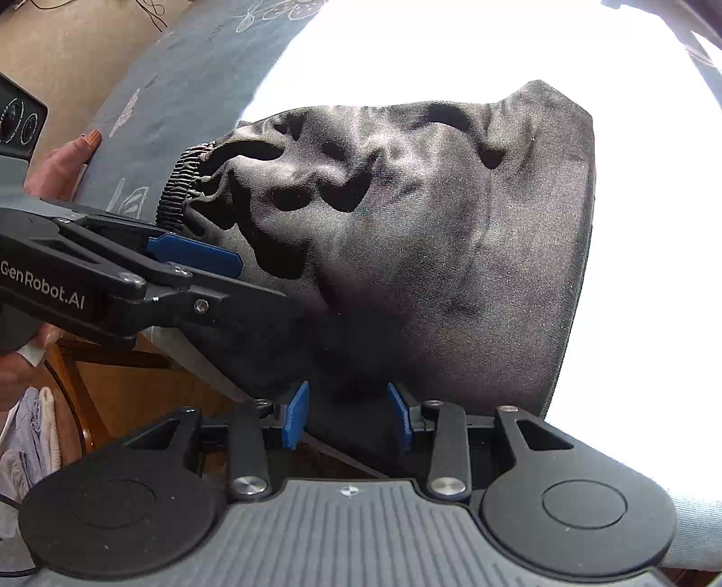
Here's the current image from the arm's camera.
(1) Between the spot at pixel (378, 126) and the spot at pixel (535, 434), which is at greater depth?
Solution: It's the spot at pixel (378, 126).
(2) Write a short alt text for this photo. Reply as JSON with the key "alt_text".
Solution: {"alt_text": "Two grippers with blue-tipped jaws near a dark piece of clothing on a sunlit, cloth-covered surface"}
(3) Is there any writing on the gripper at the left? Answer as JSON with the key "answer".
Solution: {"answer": "yes"}
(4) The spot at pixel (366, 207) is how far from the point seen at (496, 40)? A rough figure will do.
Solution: Estimated: 24 cm.
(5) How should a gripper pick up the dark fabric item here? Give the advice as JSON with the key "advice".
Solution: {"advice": "Pinch a fold or edge of the fabric gently but firmly, then lift slowly so it doesn't slip or drag the cloth beneath it."}
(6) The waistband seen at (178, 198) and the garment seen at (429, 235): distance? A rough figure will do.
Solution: About 21 cm, straight-line.
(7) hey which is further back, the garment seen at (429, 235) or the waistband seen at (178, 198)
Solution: That's the waistband.
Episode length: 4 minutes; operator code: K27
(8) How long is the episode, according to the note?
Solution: 4 minutes
